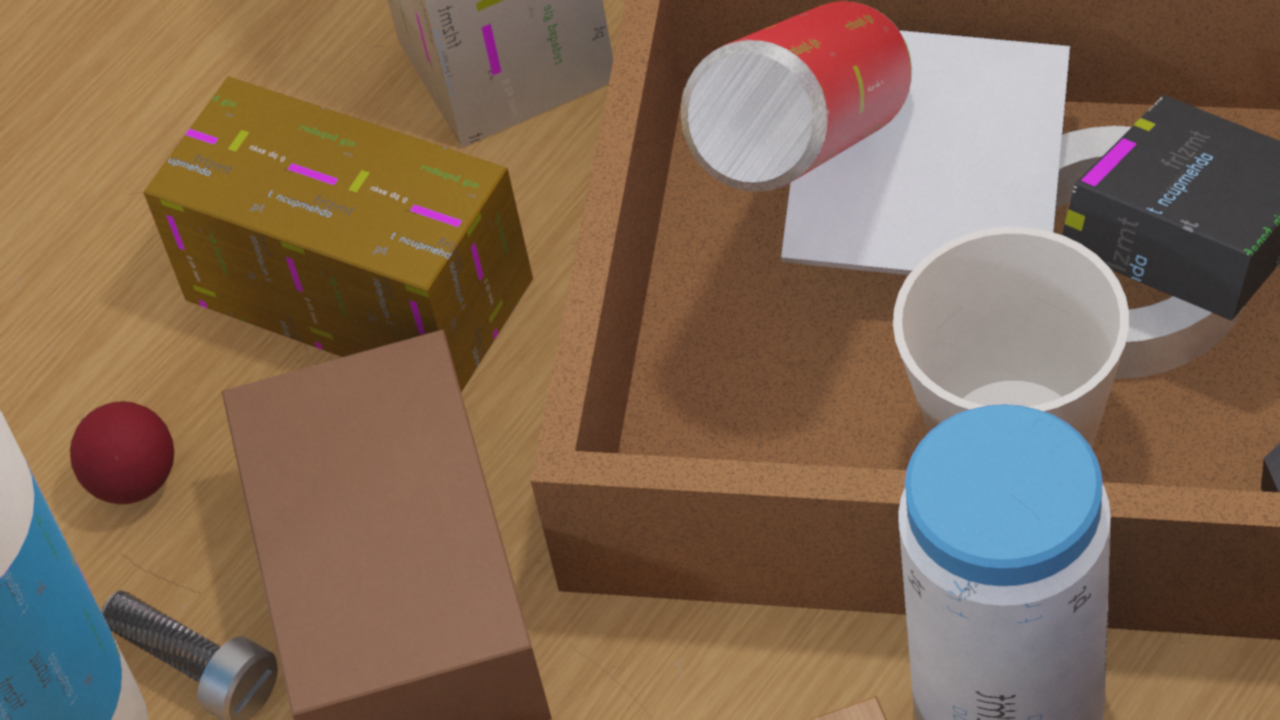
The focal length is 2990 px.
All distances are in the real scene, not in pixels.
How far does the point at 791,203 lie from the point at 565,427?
148 mm

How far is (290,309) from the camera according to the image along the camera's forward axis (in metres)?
1.182

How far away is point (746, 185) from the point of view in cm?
104.6

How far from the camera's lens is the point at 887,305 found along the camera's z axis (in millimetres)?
1176

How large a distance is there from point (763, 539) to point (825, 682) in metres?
0.060

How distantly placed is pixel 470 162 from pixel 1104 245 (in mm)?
244

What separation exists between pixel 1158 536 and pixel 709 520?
0.157m

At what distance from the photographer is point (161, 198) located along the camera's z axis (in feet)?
3.806

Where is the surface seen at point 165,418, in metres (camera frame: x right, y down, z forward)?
(-0.188, 0.023, 1.187)

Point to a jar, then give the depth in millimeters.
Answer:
(1006,569), 935 millimeters

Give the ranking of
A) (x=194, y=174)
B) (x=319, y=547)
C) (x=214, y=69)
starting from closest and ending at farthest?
(x=319, y=547)
(x=194, y=174)
(x=214, y=69)

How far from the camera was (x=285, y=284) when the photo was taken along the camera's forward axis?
3.831ft

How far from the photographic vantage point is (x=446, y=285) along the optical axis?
113.3cm

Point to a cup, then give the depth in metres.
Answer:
(1012, 327), 1.123 metres

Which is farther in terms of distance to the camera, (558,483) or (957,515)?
(558,483)

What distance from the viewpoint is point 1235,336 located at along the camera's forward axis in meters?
1.149

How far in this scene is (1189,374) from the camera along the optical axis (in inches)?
44.91

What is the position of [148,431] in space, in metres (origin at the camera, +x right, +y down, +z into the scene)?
(-0.187, 0.027, 1.141)

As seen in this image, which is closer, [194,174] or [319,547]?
[319,547]
